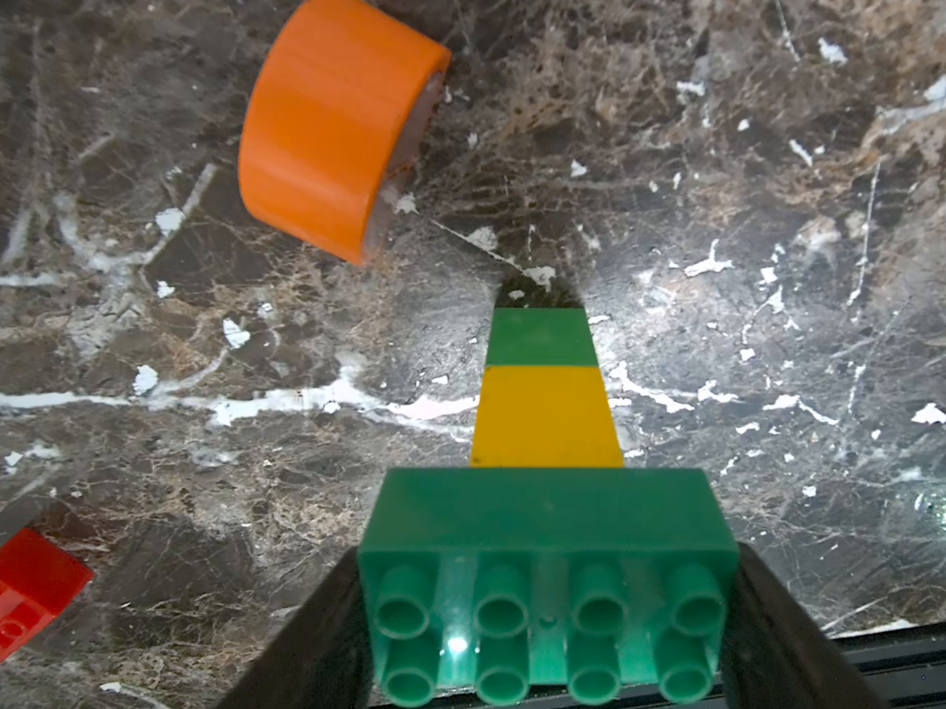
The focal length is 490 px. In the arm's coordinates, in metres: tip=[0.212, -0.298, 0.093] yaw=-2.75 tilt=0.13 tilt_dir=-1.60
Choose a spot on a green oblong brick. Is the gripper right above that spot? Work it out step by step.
Green oblong brick: at (545, 338)
Going straight down, the gripper lands at: (543, 573)
Error right in the picture: about 0.004 m
Error up in the picture: about 0.019 m
Picture right, in the arm's axes = (cos(yaw), sin(yaw)) = (cos(-2.75), sin(-2.75)) = (-0.924, -0.382)
Picture up, in the arm's axes = (-sin(yaw), cos(yaw)) = (0.382, -0.924)
Move = error right * picture right + error up * picture up = 0.004 * (-0.924, -0.382) + 0.019 * (0.382, -0.924) = (0.004, -0.019) m
Goal = tip + move = (0.212, -0.298) + (0.004, -0.019) = (0.216, -0.317) m
Distance to move = sqrt(0.004^2 + (-0.019)^2) = 0.019 m
Lined up (within 0.02 m)? 0.019 < 0.02, so yes
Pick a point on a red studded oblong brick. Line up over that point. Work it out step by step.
Red studded oblong brick: at (28, 579)
Going straight down, the gripper lands at: (543, 573)
Error right in the picture: about -0.193 m
Error up in the picture: about -0.079 m
Picture right, in the arm's axes = (cos(yaw), sin(yaw)) = (cos(-2.75), sin(-2.75)) = (-0.924, -0.382)
Picture up, in the arm's axes = (-sin(yaw), cos(yaw)) = (0.382, -0.924)
Move = error right * picture right + error up * picture up = -0.193 * (-0.924, -0.382) + (-0.079) * (0.382, -0.924) = (0.148, 0.147) m
Goal = tip + move = (0.212, -0.298) + (0.148, 0.147) = (0.360, -0.151) m
Distance to move = sqrt(0.148^2 + 0.147^2) = 0.209 m
Lined up before moving (within 0.02 m)? 0.209 >= 0.02, so no
